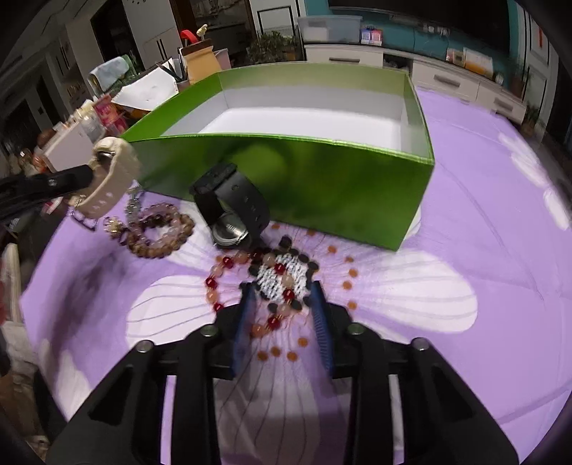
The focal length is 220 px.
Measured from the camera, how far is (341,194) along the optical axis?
11.5 centimetres

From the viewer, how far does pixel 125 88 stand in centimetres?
34.2

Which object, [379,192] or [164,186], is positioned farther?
[164,186]

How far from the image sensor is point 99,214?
0.11 m

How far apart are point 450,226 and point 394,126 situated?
0.503 ft

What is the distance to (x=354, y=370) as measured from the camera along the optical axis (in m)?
0.06

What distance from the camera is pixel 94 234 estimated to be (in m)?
0.20

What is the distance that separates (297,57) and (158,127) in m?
1.87

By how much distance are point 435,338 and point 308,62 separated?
0.31m

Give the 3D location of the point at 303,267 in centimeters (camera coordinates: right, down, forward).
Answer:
(1.3, 2.3, 14.1)

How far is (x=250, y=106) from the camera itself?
30.6 centimetres

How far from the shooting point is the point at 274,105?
0.949 ft

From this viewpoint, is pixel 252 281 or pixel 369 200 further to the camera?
pixel 252 281

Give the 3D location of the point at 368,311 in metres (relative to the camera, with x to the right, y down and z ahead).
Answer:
(0.050, 0.047, 0.117)

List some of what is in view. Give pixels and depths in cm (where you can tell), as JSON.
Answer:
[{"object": "black bead bracelet", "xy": [286, 273]}, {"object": "black watch", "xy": [232, 207], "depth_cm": 10.8}]

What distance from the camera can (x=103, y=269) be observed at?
0.545ft

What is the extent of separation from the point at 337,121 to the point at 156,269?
256 millimetres

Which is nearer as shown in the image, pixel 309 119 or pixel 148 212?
pixel 148 212
